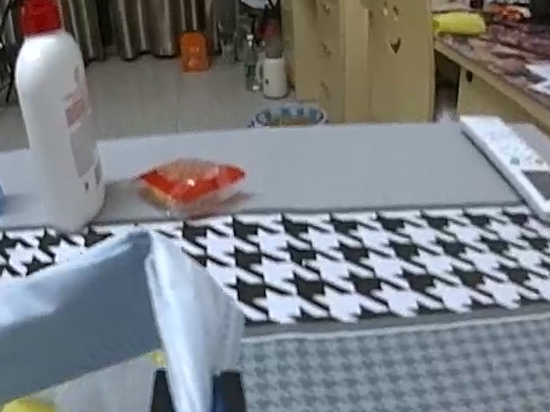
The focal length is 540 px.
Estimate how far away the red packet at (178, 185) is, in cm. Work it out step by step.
True span ≈ 8.4 cm
Edges: (142, 194), (244, 170)
Span in pixels = √((244 − 142)² + (194 − 170)²) = 105 px
Depth = focal length × true span / span in pixels = 540 × 8.4 / 105 = 43.2 cm
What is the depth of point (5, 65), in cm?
325.3
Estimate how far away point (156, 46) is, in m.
3.69
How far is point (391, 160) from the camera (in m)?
0.46
